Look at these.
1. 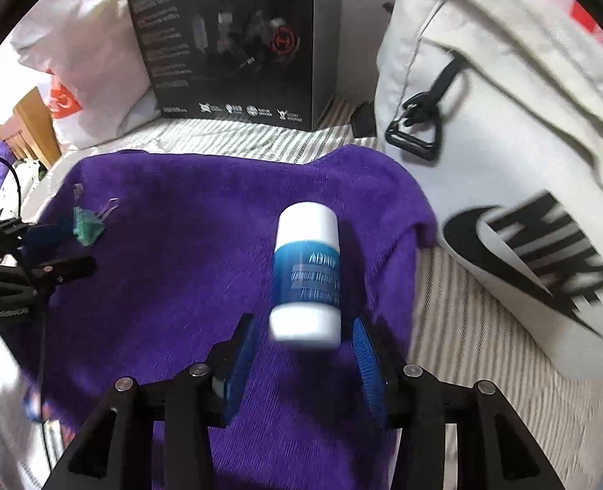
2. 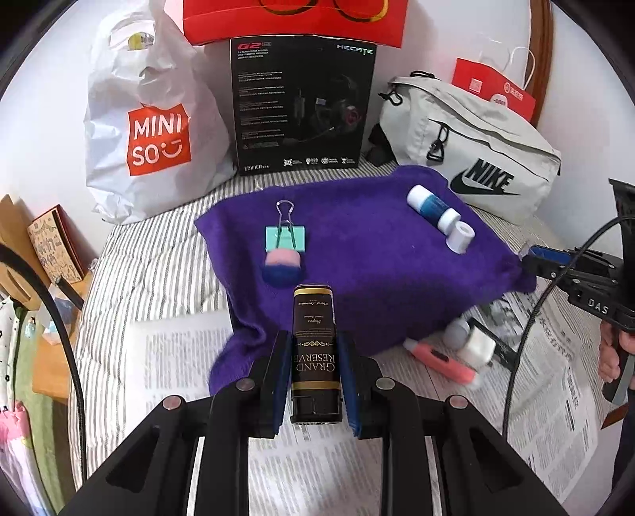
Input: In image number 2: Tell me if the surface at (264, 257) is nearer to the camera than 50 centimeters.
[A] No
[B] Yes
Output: B
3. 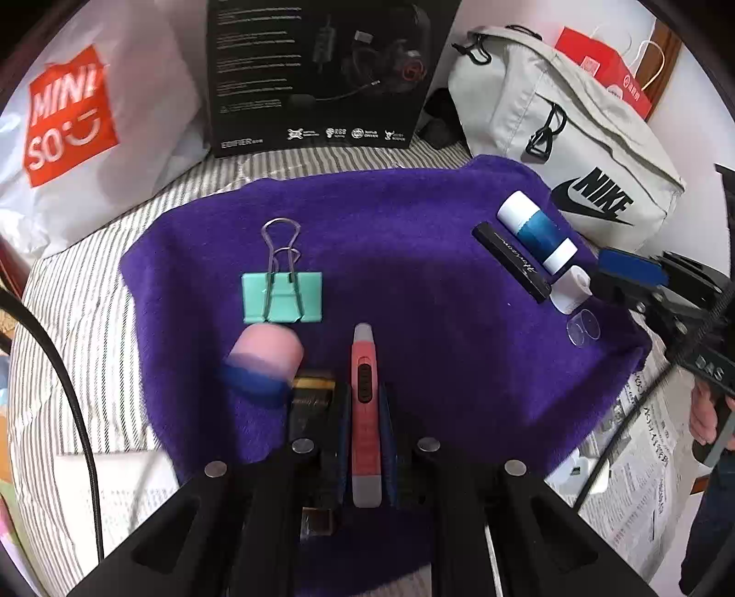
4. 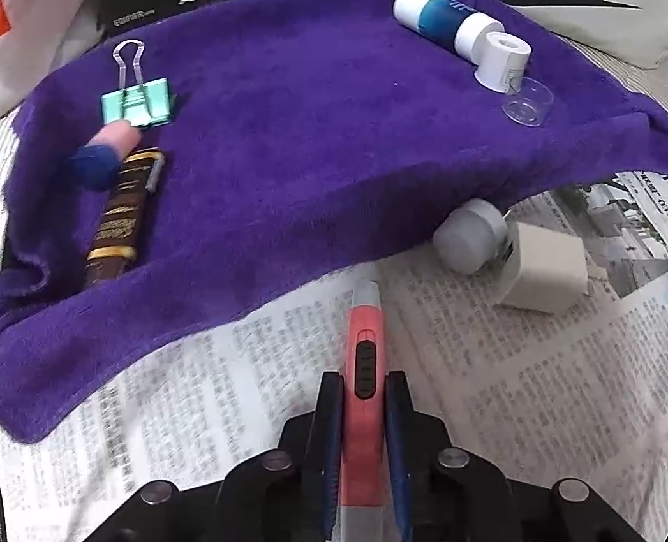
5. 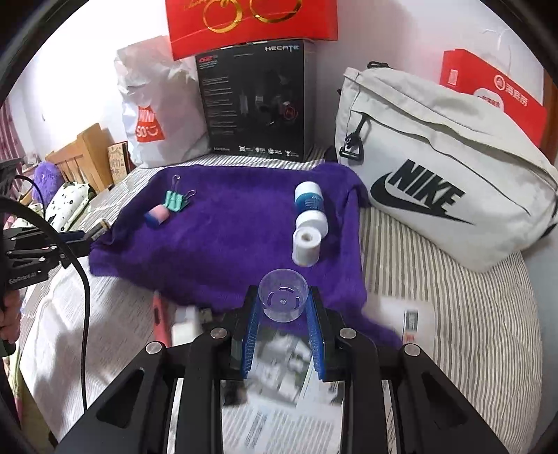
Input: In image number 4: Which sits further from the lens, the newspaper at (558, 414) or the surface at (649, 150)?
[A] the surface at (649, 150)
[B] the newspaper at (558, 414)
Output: A
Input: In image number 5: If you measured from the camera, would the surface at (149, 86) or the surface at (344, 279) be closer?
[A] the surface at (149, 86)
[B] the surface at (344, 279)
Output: B
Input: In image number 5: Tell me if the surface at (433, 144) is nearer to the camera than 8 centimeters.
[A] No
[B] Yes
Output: A
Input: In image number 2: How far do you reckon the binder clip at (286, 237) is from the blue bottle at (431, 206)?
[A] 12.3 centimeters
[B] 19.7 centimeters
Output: B
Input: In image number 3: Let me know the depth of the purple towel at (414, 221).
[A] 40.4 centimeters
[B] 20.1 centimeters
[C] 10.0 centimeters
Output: B
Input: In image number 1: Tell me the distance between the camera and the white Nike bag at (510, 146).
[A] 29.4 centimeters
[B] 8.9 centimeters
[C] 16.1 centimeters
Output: B
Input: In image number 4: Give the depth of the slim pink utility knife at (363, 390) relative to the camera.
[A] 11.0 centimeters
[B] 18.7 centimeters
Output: A
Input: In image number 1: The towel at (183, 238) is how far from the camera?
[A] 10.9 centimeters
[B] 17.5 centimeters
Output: B
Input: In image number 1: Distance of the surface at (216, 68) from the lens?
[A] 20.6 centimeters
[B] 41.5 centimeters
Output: A
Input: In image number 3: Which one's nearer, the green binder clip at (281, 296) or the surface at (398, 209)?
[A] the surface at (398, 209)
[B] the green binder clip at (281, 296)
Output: B
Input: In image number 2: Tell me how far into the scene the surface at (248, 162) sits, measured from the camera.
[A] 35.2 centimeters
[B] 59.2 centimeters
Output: A
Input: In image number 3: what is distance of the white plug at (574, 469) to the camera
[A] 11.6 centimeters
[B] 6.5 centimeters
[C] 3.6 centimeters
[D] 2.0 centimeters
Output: A
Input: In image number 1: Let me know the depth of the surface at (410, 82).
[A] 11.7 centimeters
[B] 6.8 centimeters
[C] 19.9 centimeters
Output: A
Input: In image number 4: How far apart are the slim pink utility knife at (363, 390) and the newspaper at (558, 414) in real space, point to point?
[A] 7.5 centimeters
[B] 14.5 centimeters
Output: A
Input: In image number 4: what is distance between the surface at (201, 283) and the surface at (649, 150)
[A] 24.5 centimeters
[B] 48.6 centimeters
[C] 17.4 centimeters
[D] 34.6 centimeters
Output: A
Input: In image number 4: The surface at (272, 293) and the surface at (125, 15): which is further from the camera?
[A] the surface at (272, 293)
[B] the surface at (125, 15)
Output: B
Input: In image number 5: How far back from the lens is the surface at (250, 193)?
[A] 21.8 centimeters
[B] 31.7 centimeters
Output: B
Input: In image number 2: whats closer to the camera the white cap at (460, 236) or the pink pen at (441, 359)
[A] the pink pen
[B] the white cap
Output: A
